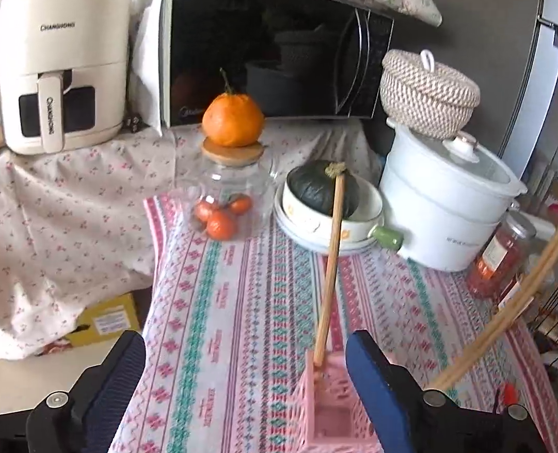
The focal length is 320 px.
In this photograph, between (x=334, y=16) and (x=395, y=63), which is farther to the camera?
(x=334, y=16)

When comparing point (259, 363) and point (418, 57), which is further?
point (418, 57)

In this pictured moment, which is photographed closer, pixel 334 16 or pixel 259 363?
pixel 259 363

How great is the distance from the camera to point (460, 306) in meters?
0.43

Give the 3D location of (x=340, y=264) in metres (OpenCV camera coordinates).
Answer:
(0.092, 0.056, 0.459)

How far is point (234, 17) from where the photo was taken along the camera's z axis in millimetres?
401

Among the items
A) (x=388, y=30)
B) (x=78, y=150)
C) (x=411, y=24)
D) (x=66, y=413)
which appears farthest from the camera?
(x=411, y=24)

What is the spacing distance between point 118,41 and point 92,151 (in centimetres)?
19.4

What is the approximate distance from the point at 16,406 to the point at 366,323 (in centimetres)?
70.2

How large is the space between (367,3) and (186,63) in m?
0.38

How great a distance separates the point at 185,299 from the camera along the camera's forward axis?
0.36 metres

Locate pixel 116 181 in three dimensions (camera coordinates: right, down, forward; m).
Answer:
(-0.282, -0.083, 0.502)

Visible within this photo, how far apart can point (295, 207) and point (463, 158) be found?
0.28 meters

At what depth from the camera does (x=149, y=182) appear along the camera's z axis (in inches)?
21.19

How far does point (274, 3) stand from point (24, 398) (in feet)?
2.92

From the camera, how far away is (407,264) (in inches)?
19.12

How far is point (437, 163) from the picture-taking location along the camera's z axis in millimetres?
389

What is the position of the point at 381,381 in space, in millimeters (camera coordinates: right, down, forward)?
(31, 44, 81)

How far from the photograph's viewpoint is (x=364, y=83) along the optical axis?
607mm

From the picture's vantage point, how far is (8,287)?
412 millimetres

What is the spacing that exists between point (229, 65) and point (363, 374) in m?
0.48

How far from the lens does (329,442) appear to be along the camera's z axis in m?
0.17

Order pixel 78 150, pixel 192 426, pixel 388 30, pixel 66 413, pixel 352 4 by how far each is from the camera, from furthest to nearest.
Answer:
1. pixel 388 30
2. pixel 352 4
3. pixel 78 150
4. pixel 192 426
5. pixel 66 413
